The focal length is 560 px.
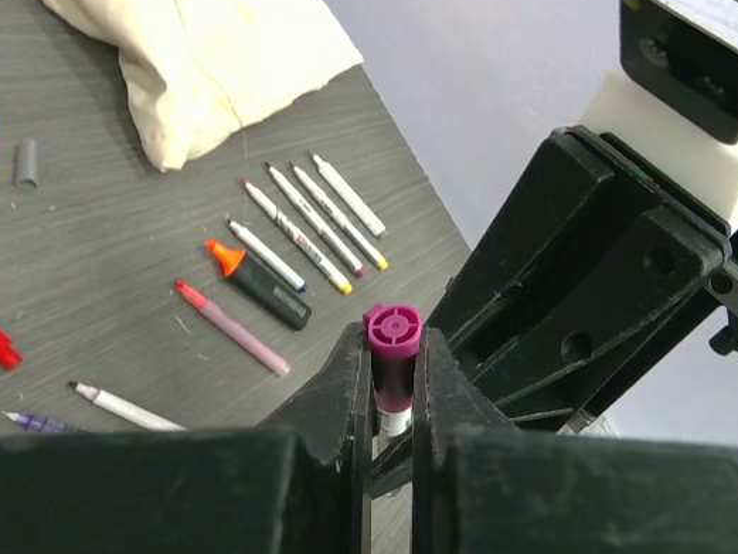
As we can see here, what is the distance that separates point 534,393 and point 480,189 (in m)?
0.536

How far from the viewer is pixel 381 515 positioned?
43.8 cm

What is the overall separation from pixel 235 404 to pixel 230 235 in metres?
0.135

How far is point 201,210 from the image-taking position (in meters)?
0.442

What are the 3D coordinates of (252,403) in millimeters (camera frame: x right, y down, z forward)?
(-83, 91, 405)

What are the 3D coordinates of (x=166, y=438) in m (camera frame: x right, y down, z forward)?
(-0.013, 0.010, 0.036)

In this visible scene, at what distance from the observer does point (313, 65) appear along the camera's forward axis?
1.792 feet

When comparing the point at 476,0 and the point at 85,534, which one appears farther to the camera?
the point at 476,0

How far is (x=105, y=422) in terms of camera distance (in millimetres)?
337

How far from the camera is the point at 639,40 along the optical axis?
14.4 cm

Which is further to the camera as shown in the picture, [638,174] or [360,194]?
[360,194]

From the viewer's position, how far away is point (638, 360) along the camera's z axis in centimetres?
18.5

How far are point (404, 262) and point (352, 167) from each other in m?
0.114

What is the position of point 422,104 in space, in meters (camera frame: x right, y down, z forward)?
(0.069, -0.220, 0.703)

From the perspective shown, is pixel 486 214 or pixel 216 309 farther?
pixel 486 214

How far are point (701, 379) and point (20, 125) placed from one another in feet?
2.326

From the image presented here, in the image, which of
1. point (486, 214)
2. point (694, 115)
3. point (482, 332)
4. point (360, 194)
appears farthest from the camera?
point (486, 214)

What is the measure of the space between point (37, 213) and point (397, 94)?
477mm

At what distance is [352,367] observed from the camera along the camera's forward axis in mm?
111

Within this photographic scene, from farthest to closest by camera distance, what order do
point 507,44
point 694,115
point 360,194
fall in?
point 507,44 → point 360,194 → point 694,115

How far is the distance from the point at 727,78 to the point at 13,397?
35.4cm

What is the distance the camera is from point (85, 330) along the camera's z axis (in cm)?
35.0

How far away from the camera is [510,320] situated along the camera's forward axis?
18.5 centimetres
